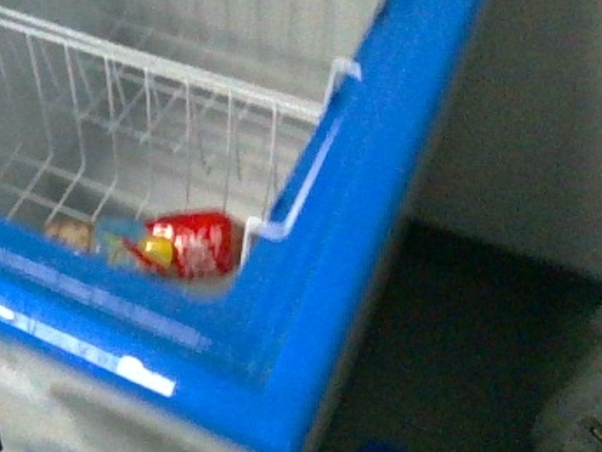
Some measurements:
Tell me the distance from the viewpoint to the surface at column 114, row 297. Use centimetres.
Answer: 31.4
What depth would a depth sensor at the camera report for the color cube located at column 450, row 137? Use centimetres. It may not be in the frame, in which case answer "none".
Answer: none
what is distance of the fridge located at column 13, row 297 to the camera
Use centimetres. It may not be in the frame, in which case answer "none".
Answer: 30.0
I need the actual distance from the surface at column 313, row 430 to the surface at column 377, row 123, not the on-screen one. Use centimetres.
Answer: 14.8
